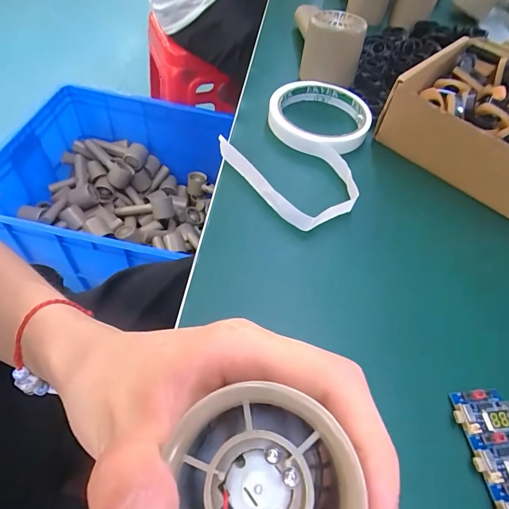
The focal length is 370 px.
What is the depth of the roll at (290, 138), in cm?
31.3
